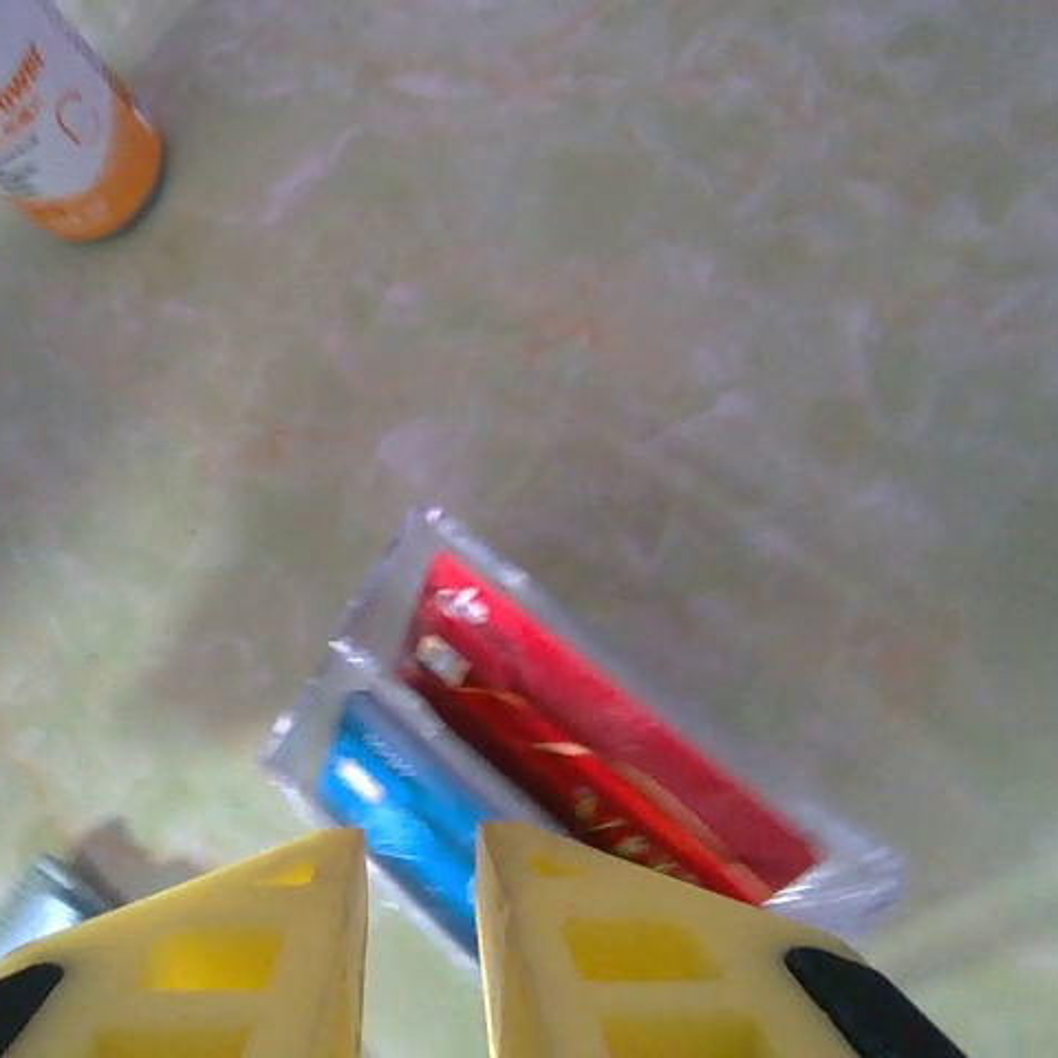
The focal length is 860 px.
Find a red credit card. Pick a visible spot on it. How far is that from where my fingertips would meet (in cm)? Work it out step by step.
Where the fingertips would meet: pixel (421, 866), depth ≈ 9.3 cm
Red credit card: pixel (627, 783), depth ≈ 15.9 cm
Forward = object depth - fingertip depth = 15.9 - 9.3 = 6.6 cm
Right of the fingertips ≈ 3.9 cm
Down from the fingertips ≈ 1.1 cm
Total distance = √(forward² + right² + down²) = √(6.6² + 3.9² + 1.1²) = 7.7 cm
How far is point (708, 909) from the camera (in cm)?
7.0
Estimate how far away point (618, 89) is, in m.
0.243
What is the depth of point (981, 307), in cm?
20.3
